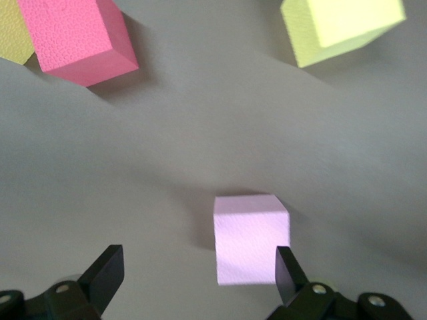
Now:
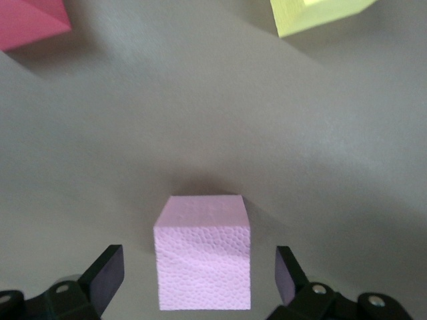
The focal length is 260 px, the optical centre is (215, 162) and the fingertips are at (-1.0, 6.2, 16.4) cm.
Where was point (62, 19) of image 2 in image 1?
[133, 61]
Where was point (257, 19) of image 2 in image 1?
[281, 55]
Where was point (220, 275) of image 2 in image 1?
[266, 253]
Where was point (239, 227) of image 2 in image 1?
[280, 212]
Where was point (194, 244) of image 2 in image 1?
[245, 228]
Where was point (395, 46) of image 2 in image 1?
[391, 71]
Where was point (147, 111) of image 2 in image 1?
[197, 129]
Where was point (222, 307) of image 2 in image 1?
[268, 281]
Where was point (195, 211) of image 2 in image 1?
[241, 204]
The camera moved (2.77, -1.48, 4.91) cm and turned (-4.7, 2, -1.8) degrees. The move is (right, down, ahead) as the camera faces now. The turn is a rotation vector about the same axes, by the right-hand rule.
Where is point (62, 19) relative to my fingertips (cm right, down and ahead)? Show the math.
Same point in image 1: (133, 61)
Lens distortion: small
Corrected for the turn = (133, 61) rotated by (4.7, -2, 1.8) degrees = (123, 31)
Shift in x = 123 - 62 = 61 px
Pixels from centre = 123 - 215 = -92 px
Depth = (focal length · move right - pixels from centre · move ahead) / shift = (260 · 2.77 - (-92) · 4.91) / 61 = (720.2 - (-451.72)) / 61 = 1171.92 / 61 = 19.2 cm
Right of the camera ≈ -11.5 cm
Down from the camera ≈ -10.8 cm
From the fingertips = (right, down, depth) - fingertips = (-11.5, -10.8, 19.2) - (-1.0, 6.2, 16.4) = (-10.5, -17.0, 2.8) cm
If I closed now, would that point be between the fingertips? no
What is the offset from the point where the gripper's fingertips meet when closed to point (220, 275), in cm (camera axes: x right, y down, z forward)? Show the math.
Same point in image 1: (266, 253)
Lens distortion: small
Corrected for the turn = (266, 253) rotated by (4.7, -2, 1.8) degrees = (253, 231)
Shift in y = 231 - 275 = -44 px
Pixels from centre = 231 - 162 = 69 px
Depth = (focal length · move down - pixels from centre · move ahead) / shift = (260 · (-1.48) - 69 · 4.91) / (-44) = (-384.8 - 338.79) / (-44) = -723.59 / (-44) = 16.4 cm
Right of the camera = (x - centre x) · depth / focal length = (220 - 215) · 16.4 / 260 = 0.3 cm
Down from the camera = (y - centre y) · depth / focal length = (275 - 162) · 16.4 / 260 = 7.1 cm
From the fingertips = (right, down, depth) - fingertips = (0.3, 7.1, 16.4) - (-1.0, 6.2, 16.4) = (1.3, 0.9, 0.0) cm
If I closed now, would that point be between the fingertips? yes
